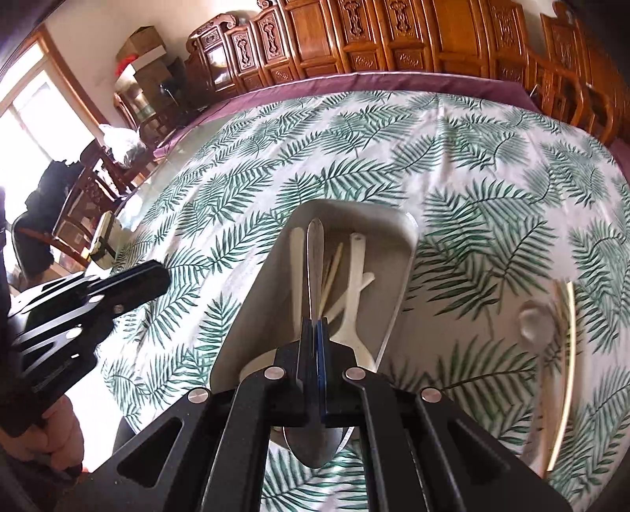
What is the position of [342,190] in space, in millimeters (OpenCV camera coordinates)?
(38, -98, 305)

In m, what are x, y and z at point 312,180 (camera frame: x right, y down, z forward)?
(-0.002, -0.124, 0.338)

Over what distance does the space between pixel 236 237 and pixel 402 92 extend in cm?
47.7

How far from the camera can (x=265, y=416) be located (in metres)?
0.061

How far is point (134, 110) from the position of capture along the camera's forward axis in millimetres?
1129

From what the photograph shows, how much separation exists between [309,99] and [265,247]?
18.32 inches

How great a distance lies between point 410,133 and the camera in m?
0.333

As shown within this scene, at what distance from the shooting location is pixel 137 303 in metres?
0.108

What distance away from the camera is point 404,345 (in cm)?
19.2

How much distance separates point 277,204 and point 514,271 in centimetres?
31.0

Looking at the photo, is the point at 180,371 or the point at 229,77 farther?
the point at 229,77

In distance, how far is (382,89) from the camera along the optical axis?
688 mm

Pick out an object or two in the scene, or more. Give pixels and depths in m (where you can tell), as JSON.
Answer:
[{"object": "grey rectangular tray", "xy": [410, 252]}, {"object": "metal spoon", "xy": [536, 321]}, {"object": "wooden chopstick", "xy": [331, 272], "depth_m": 0.244}]

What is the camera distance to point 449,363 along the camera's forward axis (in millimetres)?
171

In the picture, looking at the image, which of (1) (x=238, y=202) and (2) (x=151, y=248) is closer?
(1) (x=238, y=202)

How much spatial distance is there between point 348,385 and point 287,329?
0.159 meters

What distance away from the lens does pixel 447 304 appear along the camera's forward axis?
196mm

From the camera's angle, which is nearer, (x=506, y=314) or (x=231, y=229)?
(x=506, y=314)
